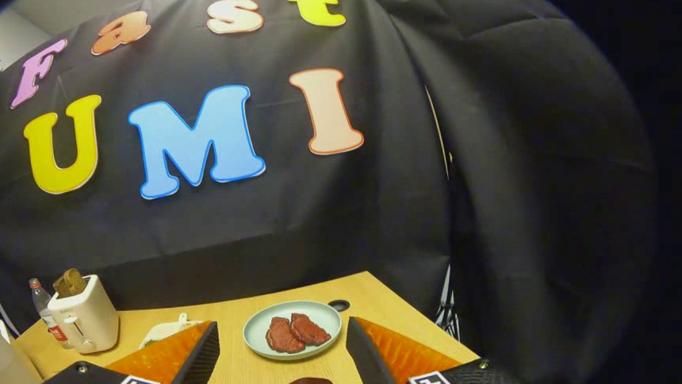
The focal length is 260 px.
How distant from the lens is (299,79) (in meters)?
0.668

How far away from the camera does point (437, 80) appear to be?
2.305 ft

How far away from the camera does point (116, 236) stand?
47.4 cm

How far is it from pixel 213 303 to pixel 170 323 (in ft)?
0.455

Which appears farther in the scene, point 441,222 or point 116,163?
point 441,222

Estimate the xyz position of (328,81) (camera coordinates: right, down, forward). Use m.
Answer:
(-0.018, -0.373, 0.697)

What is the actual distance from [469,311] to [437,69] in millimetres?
828

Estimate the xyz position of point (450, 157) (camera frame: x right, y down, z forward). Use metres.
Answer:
(0.335, -0.122, 0.721)

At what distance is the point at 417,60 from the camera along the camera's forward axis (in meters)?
0.743

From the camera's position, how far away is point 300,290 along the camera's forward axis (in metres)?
0.598

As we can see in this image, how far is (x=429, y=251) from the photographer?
72.3 centimetres

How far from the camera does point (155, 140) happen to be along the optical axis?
527 millimetres

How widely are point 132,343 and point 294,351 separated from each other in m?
0.396

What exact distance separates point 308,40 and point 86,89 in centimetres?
73.9

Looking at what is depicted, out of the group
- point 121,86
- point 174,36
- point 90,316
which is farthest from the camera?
point 174,36

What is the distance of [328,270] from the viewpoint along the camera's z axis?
2.205 ft

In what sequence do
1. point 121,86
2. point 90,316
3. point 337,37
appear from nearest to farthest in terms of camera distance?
1. point 90,316
2. point 121,86
3. point 337,37

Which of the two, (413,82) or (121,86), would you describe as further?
(413,82)

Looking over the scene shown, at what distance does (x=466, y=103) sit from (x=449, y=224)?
1.346 feet

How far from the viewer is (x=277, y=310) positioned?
18.84 inches

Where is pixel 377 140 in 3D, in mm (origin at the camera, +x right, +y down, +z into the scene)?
(109, -170, 729)

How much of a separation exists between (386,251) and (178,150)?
65.2 cm
